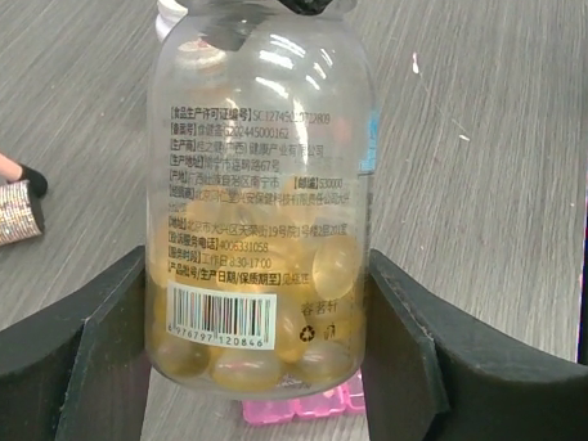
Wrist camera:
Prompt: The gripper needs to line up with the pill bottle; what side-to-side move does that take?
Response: The sideways correction needed to align the end effector with the pill bottle is 0.1 inches right.

